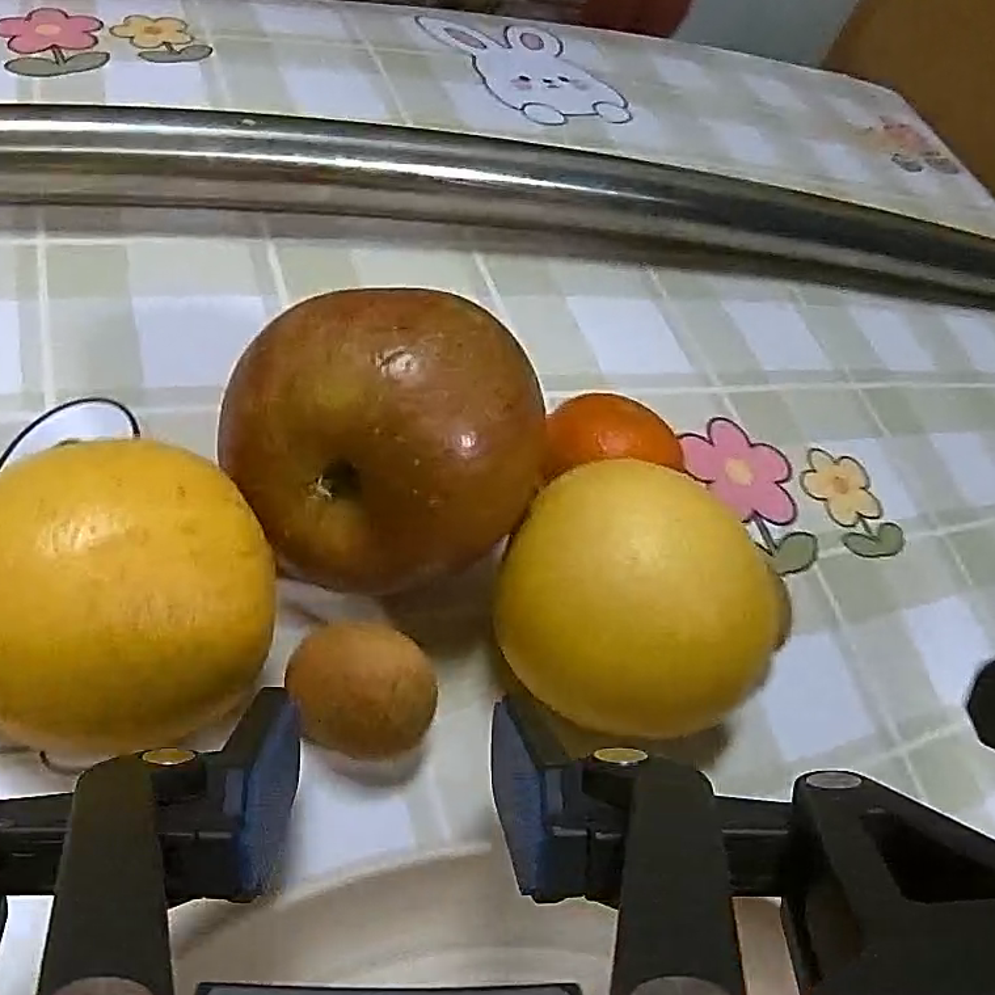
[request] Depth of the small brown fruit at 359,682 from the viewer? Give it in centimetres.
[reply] 18.1
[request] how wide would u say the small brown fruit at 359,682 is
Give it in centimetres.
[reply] 2.9
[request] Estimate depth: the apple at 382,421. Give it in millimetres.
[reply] 179
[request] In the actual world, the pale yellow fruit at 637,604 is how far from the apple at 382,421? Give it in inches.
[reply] 2.3
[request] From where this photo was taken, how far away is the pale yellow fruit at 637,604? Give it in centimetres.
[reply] 18.0
